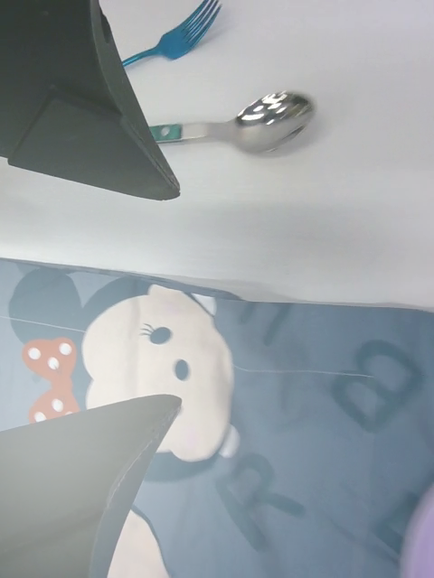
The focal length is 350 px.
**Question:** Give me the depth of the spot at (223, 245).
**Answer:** approximately 265 mm

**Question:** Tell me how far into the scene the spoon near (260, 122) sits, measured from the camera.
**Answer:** approximately 250 mm

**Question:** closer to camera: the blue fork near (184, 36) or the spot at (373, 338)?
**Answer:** the spot at (373, 338)

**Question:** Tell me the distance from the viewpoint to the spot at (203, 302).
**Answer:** approximately 265 mm

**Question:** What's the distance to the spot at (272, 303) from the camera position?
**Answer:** approximately 254 mm

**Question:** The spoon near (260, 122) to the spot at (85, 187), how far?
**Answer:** approximately 151 mm

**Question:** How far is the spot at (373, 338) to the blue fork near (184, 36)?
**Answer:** approximately 274 mm

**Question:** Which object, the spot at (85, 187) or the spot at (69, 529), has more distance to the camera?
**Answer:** the spot at (85, 187)

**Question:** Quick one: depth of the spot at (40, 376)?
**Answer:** approximately 294 mm

